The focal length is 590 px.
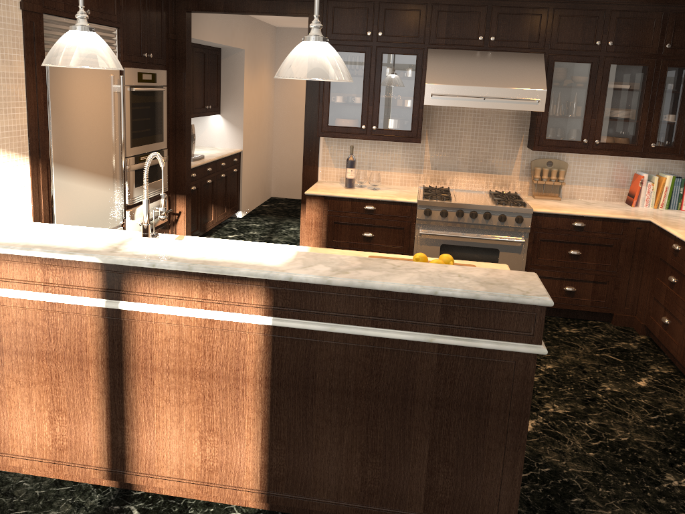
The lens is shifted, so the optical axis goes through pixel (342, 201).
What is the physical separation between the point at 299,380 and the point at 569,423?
72.4 inches

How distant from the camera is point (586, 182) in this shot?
17.1 ft

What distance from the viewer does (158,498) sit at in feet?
8.39

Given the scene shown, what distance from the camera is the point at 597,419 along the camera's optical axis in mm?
3376

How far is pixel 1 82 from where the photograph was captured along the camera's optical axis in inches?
129

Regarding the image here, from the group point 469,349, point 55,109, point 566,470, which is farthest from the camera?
point 55,109

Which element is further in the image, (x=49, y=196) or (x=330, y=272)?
(x=49, y=196)

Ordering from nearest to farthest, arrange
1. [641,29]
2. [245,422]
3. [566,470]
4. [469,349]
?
1. [469,349]
2. [245,422]
3. [566,470]
4. [641,29]

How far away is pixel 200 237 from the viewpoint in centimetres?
333

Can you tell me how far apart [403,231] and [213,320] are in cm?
280

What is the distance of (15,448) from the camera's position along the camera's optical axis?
8.40ft

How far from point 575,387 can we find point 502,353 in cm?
191

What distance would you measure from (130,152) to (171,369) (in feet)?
9.29

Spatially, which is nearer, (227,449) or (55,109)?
(227,449)

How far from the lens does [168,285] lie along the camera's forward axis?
2.32 m

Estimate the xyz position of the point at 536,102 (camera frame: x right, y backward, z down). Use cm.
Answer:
(150, -457, -77)

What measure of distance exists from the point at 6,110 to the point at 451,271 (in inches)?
105

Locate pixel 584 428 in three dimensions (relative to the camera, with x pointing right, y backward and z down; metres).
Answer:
(1.34, -3.27, 1.26)

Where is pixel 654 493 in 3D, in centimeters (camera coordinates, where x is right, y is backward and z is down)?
(146, -276, 137)

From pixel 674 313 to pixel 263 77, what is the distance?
600 centimetres

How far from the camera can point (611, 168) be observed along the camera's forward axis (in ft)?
16.9

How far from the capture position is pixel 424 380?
7.35ft
